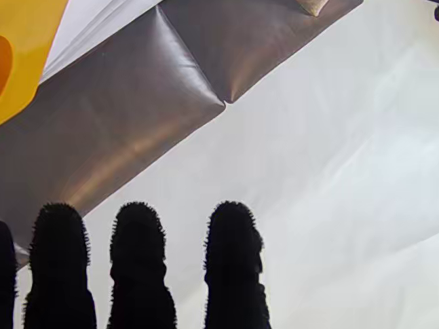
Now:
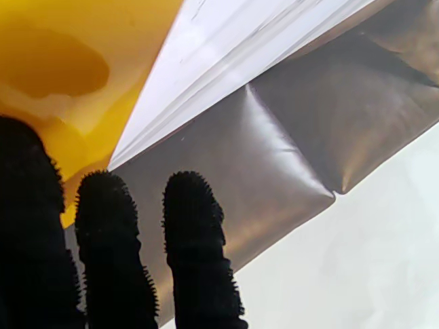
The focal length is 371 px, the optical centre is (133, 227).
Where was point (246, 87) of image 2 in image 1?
[156, 8]
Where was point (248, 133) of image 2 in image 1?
[158, 50]
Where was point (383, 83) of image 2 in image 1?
[266, 10]
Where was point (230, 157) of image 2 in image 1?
[143, 71]
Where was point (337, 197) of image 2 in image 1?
[227, 106]
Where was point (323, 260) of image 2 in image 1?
[215, 155]
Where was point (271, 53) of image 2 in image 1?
out of view
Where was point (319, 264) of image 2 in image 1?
[211, 157]
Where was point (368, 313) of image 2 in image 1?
[245, 192]
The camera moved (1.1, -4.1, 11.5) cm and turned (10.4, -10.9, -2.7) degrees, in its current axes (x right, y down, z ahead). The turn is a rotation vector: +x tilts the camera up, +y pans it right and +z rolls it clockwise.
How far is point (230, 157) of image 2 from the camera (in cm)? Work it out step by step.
Same point in image 1: (143, 71)
Lens distortion: small
Corrected for the turn = (143, 71) rotated by (-10.4, 10.9, 2.7) degrees = (218, 145)
Shift in x = 218 - 230 = -12 px
Pixels from centre = 218 - 133 = 85 px
Depth = (focal length * move right - pixels from centre * move ahead) / shift = (371 * 1.1 - 85 * 11.5) / (-12) = (408.1 - 977.5) / (-12) = -569.4 / (-12) = 47.4 cm
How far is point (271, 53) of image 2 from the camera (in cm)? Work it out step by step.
Same point in image 1: out of view, so can't triangulate
Depth by eye: about 43.8 cm
